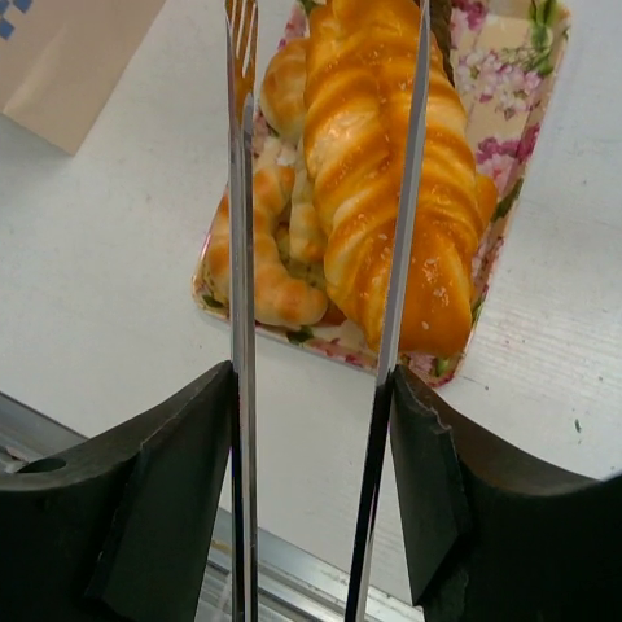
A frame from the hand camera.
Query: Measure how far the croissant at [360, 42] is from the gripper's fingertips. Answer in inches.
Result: 9.0 in
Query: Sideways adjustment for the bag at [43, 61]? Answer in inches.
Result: 8.8 in left
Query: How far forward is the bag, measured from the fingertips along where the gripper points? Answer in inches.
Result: 12.7 in
